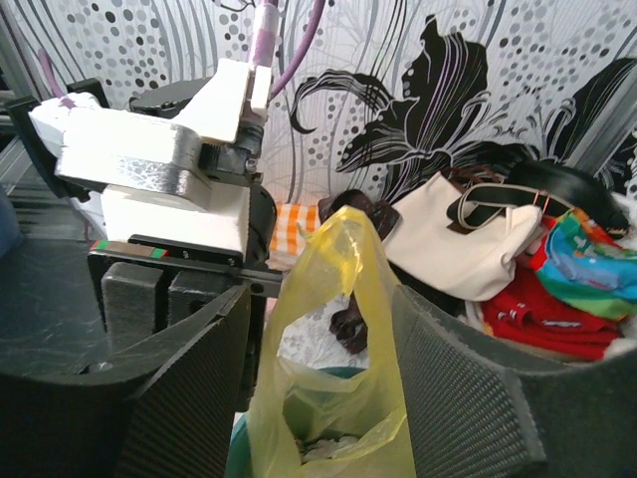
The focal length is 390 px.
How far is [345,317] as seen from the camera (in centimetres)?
72.2

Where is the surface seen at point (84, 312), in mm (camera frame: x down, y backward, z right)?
(126, -712, -439)

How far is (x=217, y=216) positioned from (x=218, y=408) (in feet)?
0.267

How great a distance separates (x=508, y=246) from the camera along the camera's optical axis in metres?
0.637

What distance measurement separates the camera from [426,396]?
0.100 meters

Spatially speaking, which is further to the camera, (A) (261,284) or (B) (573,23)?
(B) (573,23)

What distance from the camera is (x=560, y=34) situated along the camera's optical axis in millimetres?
619

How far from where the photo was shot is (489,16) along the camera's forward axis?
0.595 meters

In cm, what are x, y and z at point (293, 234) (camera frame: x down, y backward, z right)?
(-2.0, -78.4, -5.4)

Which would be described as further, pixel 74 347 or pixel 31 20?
pixel 74 347

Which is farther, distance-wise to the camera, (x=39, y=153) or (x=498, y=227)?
(x=498, y=227)

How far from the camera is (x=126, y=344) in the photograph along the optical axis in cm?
16.4

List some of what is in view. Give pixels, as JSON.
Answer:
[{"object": "bag", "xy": [348, 289]}]

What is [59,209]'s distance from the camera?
822mm

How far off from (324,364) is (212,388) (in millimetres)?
624

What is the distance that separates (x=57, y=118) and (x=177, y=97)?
0.862ft

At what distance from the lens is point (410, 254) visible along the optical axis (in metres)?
0.758
